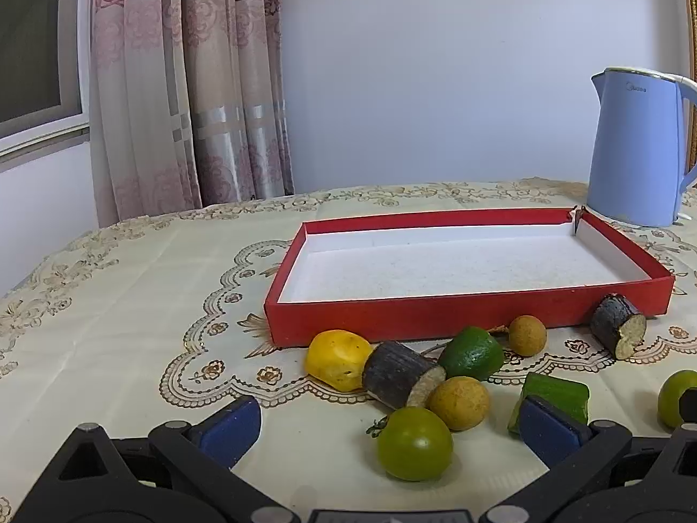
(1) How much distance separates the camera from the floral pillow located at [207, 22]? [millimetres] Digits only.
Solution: Can't see any floral pillow
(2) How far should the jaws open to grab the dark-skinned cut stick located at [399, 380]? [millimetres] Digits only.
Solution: 38
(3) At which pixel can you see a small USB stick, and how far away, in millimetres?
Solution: Small USB stick not visible
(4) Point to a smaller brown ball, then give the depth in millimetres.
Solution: [528, 335], 247 mm
